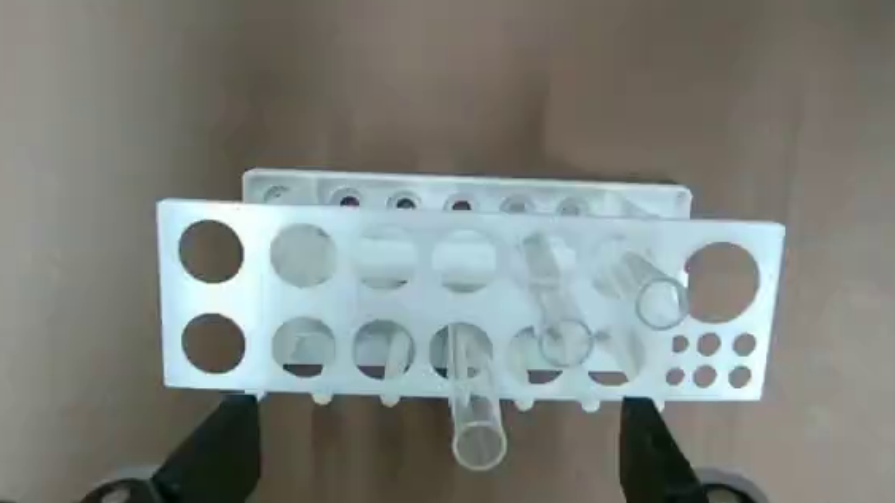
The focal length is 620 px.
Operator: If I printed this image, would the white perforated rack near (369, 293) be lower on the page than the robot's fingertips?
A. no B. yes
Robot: A. no
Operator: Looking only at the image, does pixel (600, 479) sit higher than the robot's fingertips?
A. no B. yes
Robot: A. no
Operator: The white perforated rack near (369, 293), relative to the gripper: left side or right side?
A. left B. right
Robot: A. left
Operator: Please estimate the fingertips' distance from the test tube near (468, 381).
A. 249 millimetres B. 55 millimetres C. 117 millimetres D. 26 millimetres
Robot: B. 55 millimetres
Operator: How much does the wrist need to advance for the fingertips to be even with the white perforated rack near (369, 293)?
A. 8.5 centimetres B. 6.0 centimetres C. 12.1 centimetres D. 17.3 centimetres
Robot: B. 6.0 centimetres
